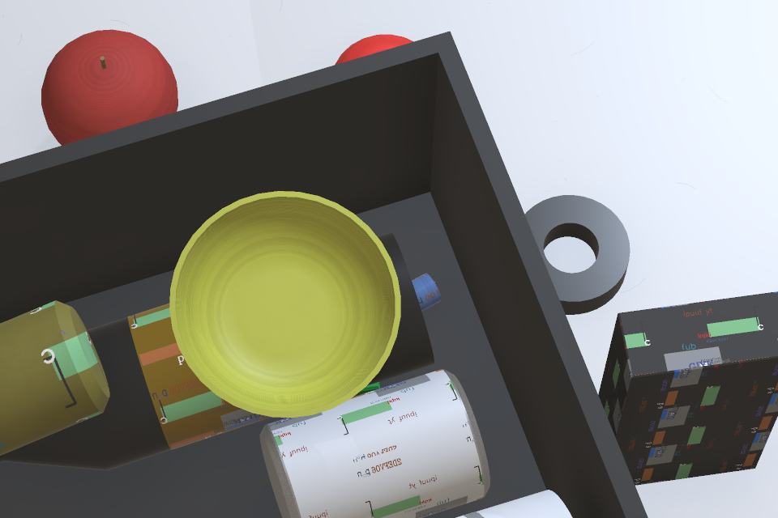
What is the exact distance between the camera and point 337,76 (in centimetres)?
129.8

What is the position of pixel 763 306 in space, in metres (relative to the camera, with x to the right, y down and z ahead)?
(0.189, 0.024, 1.245)

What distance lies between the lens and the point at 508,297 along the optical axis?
131.9 cm

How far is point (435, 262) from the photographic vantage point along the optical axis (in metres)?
1.437

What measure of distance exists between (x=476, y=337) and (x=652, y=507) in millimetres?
140

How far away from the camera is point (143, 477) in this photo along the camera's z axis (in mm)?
1380

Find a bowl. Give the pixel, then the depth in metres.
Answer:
(285, 304), 1.303 metres

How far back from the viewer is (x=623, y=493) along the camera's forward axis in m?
1.203

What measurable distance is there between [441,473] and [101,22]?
37.9cm

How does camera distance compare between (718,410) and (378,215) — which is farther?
(378,215)

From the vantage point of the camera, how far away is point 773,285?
4.714 ft

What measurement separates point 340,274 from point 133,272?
164 millimetres

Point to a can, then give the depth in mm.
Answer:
(380, 454), 1310 mm

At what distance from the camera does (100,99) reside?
4.606ft

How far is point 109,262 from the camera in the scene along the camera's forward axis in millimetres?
1396

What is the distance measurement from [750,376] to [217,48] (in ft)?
1.384

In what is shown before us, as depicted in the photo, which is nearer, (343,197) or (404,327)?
(404,327)

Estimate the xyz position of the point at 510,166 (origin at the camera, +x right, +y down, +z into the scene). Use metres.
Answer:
(0.072, -0.055, 1.467)

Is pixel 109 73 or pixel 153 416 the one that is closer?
pixel 153 416
